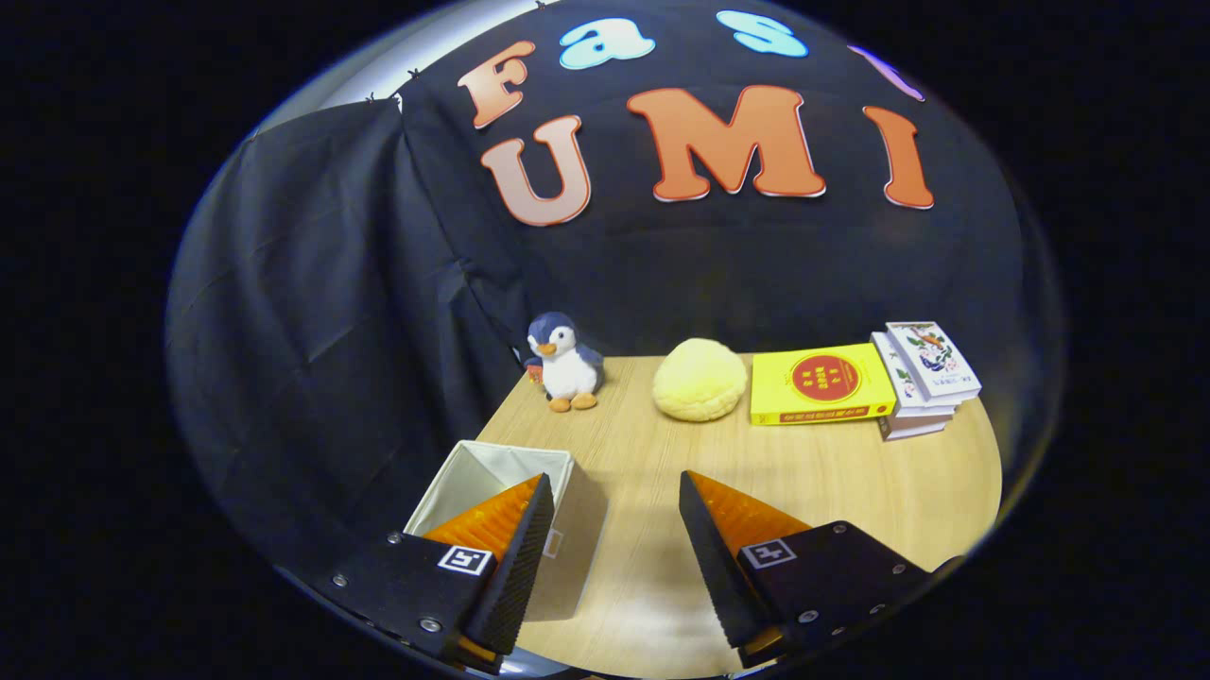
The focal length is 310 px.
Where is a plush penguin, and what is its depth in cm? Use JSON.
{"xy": [564, 364], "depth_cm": 62.6}
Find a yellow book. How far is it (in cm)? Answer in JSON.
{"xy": [821, 384], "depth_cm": 45.7}
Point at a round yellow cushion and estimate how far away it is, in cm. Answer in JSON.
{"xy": [700, 380], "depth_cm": 49.2}
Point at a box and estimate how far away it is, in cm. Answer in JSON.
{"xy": [481, 472], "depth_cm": 42.8}
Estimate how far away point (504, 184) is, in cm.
70.2
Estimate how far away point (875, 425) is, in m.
0.39
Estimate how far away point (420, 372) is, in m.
0.88
